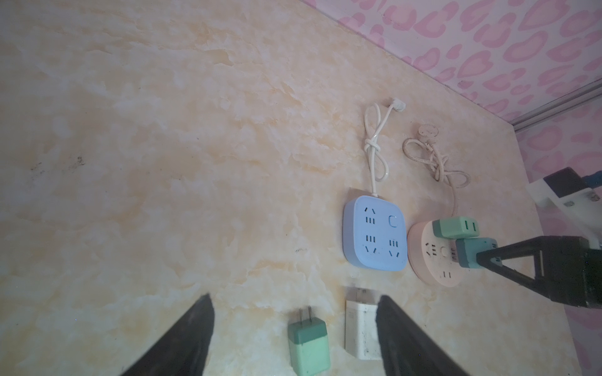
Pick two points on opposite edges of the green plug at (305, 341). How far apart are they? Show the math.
Real size ≈ 4.4 cm
Opposite edges: (289, 344), (327, 339)
Size in the image = √((327 − 289)² + (344 − 339)²) = 38 px
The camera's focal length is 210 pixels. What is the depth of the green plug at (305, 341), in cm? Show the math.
Distance from the camera = focal length × real size ÷ size in the image = 210 × 4.4 ÷ 38 = 24.3 cm
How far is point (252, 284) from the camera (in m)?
0.255
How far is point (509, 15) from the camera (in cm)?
45.1
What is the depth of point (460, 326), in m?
0.354
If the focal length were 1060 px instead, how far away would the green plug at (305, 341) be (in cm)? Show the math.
Distance from the camera = focal length × real size ÷ size in the image = 1060 × 4.4 ÷ 38 = 122.7 cm
